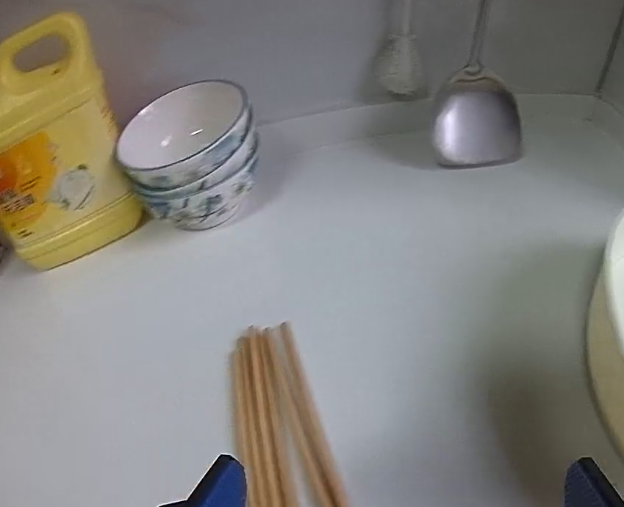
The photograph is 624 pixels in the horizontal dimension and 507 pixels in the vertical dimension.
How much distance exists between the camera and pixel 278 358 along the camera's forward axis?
303mm

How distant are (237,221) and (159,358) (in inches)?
5.71

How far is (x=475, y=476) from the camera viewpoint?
0.757 feet

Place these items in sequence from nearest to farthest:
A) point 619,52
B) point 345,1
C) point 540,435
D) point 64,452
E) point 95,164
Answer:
point 540,435, point 64,452, point 95,164, point 345,1, point 619,52

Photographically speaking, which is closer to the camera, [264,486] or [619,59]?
[264,486]

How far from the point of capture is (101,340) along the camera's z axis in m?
0.34

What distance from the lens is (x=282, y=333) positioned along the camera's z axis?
318 millimetres

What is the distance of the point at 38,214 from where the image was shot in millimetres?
350

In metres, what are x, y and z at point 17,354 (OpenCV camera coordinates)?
(-0.274, 0.073, 0.341)

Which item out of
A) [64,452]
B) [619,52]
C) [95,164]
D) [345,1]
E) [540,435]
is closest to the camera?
[540,435]

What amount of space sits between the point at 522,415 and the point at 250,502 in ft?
0.59

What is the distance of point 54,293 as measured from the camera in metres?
0.38

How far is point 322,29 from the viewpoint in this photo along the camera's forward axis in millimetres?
393

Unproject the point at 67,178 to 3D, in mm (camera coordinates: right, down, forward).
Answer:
(-209, -72, 342)

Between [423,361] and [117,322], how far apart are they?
0.25 meters

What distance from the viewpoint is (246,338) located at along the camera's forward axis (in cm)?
31.7

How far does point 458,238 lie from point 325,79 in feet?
0.69

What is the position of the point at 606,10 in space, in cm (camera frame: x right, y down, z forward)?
(32.0, -31.4, 39.8)

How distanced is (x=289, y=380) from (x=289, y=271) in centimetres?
9.8

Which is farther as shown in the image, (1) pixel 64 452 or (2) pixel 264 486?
(1) pixel 64 452

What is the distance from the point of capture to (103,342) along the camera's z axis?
336 mm

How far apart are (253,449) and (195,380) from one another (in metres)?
0.07

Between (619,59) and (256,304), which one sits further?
(619,59)
